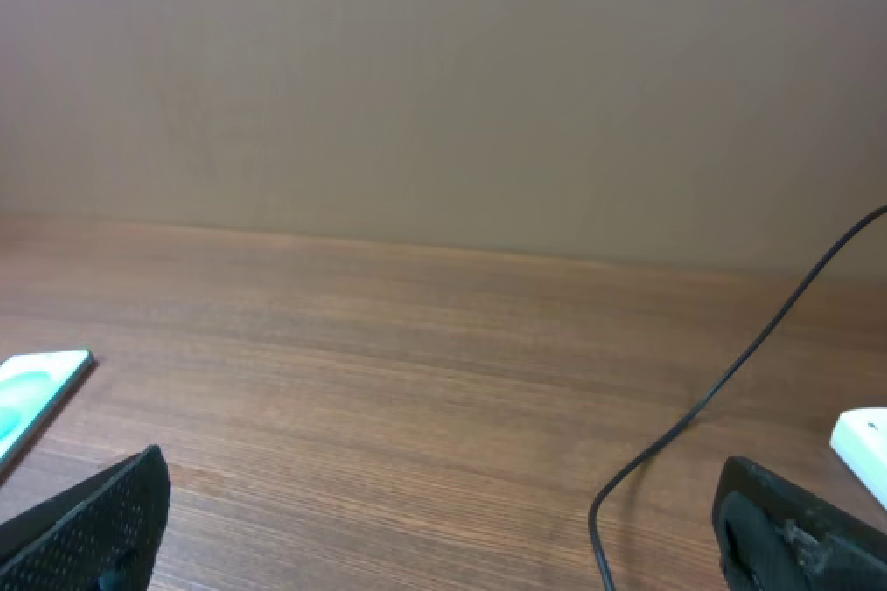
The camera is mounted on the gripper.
- To get the socket @ column 879, row 431 out of the picture by the shortest sideways route, do I slide it right or left?
- Right
- Which way, left or right, should you tell someone standing behind the camera and facing the same way to turn so the socket @ column 879, row 431 is straight ahead?
- Right
